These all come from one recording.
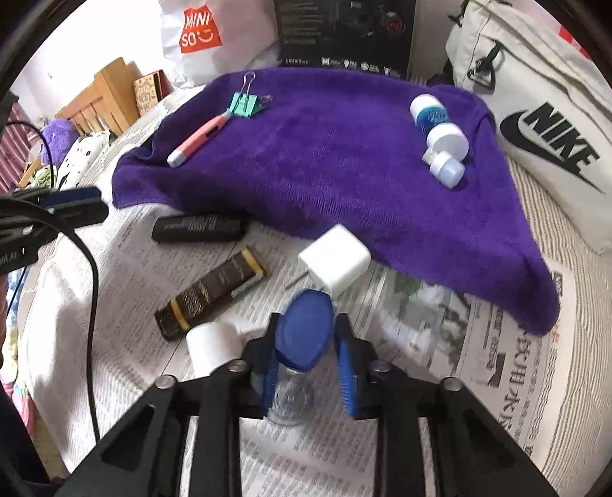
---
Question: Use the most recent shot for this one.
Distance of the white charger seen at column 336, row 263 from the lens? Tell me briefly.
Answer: 12 cm or so.

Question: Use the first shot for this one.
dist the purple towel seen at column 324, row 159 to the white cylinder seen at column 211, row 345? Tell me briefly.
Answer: Best guess: 16 cm.

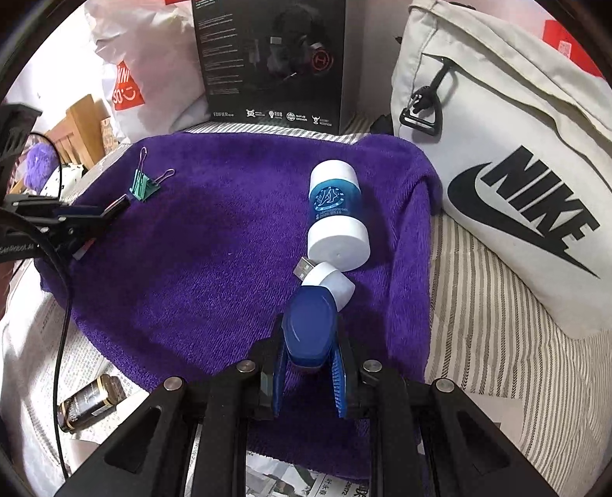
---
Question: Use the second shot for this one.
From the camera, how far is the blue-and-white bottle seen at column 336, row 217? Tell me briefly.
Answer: Roughly 13 cm from the viewpoint.

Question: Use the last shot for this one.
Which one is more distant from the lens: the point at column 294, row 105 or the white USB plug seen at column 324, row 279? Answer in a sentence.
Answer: The point at column 294, row 105 is the more distant one.

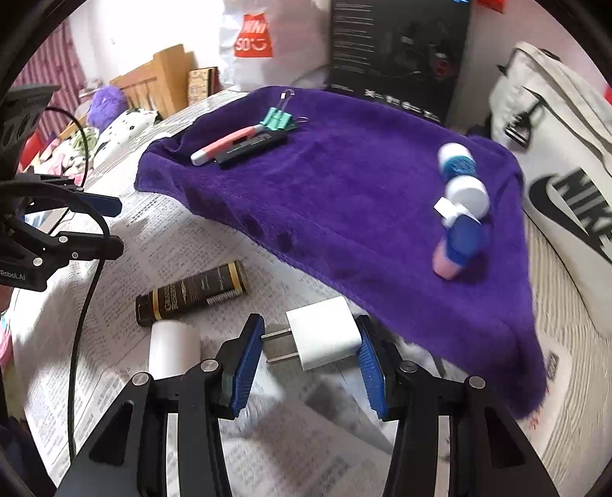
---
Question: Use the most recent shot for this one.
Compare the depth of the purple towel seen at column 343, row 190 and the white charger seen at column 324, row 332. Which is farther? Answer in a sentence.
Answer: The purple towel is farther.

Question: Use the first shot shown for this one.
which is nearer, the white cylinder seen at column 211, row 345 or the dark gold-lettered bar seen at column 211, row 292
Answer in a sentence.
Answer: The closer one is the white cylinder.

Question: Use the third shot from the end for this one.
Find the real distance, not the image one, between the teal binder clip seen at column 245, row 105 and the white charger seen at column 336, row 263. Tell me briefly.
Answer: Roughly 22 cm in a straight line.

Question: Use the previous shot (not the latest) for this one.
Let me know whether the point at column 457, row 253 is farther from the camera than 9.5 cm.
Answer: yes

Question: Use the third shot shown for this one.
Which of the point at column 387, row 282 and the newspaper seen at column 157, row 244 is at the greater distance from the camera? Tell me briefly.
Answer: The newspaper seen at column 157, row 244.

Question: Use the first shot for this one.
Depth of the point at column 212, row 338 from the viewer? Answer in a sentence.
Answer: That's 10 cm.

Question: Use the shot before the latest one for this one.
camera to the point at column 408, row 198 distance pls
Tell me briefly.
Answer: Close to 16 cm.

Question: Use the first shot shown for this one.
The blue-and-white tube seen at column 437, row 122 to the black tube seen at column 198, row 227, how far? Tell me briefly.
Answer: 21 cm

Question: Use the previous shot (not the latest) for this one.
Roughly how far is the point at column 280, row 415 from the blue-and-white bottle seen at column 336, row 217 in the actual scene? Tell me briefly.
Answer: About 11 cm apart.

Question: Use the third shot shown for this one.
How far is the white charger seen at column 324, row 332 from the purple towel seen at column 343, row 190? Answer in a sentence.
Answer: It's about 12 cm.

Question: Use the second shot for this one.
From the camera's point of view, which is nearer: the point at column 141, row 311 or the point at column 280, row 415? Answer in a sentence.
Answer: The nearer one is the point at column 280, row 415.

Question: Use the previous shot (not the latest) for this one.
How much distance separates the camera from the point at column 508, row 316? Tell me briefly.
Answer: About 12 cm.

